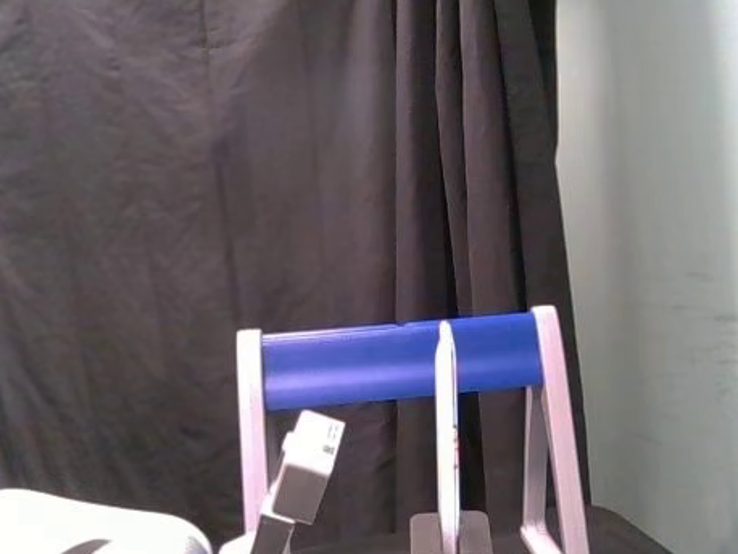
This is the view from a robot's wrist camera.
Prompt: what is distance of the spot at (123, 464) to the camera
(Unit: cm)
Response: 133

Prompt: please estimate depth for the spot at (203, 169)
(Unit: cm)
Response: 128

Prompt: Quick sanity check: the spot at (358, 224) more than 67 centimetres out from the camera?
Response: Yes.

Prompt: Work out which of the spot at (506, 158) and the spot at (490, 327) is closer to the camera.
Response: spot at (490, 327)

